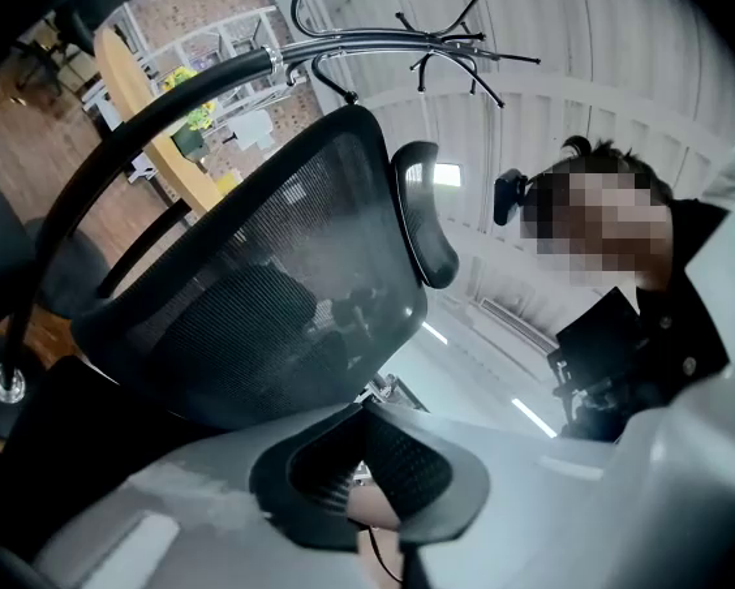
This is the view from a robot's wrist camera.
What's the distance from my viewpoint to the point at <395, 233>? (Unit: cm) The point at <395, 233> sits 37.7 centimeters from the camera.
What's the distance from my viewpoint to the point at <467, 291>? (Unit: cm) The point at <467, 291> sits 290.1 centimeters from the camera.
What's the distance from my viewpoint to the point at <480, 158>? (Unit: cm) The point at <480, 158> sits 158.9 centimeters from the camera.
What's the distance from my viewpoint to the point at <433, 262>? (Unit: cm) The point at <433, 262> sits 46.6 centimeters from the camera.
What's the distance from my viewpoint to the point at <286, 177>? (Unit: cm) The point at <286, 177> sits 20.3 centimeters from the camera.
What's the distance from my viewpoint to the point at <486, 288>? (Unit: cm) The point at <486, 288> sits 254.6 centimeters from the camera.
